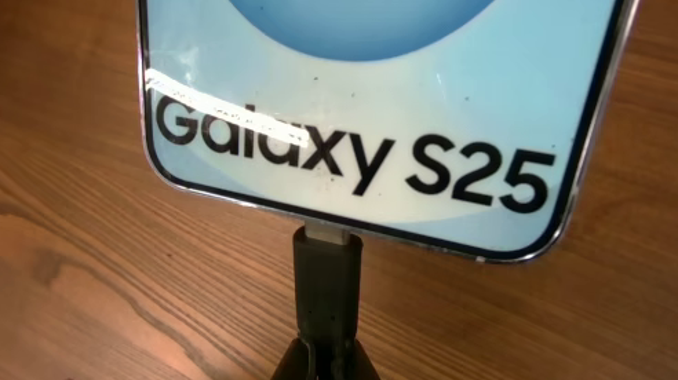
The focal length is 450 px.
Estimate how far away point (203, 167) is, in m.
0.078
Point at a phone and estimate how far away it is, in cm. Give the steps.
Pixel: (378, 79)
Endpoints: (142, 104), (602, 104)
Apparent span = 602 − 142 = 460 px
Real span ≈ 7.1 cm
Distance from the camera = focal length × real span / apparent span = 450 × 7.1 / 460 = 6.9 cm
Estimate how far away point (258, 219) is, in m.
0.445
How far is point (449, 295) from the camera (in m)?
0.381
